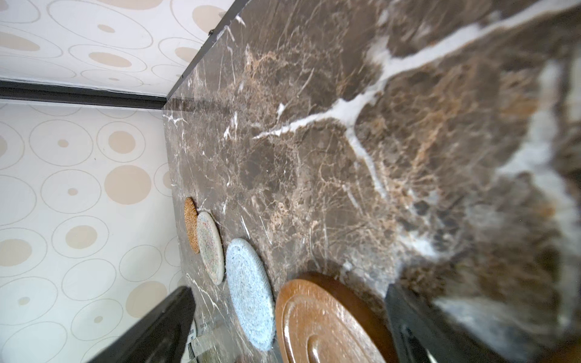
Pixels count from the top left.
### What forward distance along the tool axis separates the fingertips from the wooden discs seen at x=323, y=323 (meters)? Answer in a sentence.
The along-axis distance from the fingertips to the wooden discs seen at x=323, y=323 works out to 0.011 meters.

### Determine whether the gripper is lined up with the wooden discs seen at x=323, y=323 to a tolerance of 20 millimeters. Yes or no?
no

